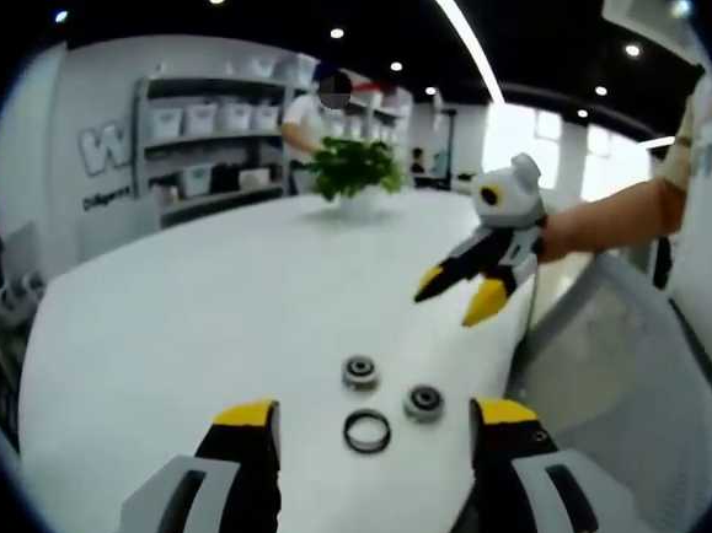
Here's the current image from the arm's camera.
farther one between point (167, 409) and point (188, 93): point (188, 93)
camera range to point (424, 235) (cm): 79.6
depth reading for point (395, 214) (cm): 103.9
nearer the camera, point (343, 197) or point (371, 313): point (371, 313)
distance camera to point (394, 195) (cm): 147.9
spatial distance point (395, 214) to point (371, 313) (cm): 71.0
